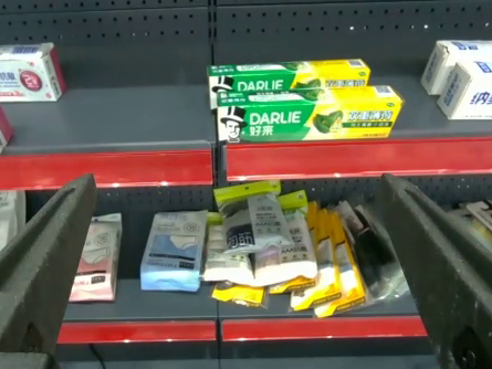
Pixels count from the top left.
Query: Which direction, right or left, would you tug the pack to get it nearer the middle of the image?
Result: Right
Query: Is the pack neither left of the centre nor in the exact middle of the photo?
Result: No
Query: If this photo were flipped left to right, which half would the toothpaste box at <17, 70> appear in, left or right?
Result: Right
